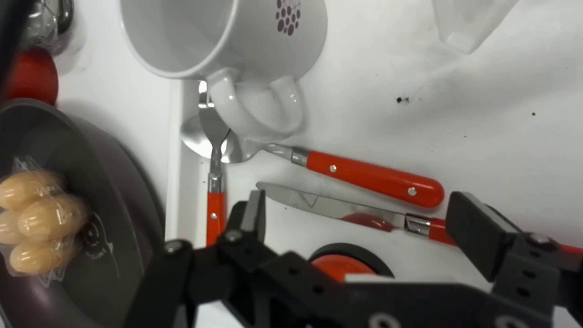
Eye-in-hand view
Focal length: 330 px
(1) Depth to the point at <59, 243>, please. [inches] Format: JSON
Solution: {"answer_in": 14.1}
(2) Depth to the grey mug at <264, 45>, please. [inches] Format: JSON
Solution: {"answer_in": 6.9}
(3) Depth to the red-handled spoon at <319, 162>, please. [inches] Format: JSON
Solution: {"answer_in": 9.1}
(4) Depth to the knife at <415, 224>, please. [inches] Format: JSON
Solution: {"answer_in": 8.0}
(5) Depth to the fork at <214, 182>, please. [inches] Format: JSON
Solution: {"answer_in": 11.3}
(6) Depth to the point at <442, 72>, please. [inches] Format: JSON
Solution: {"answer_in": 7.7}
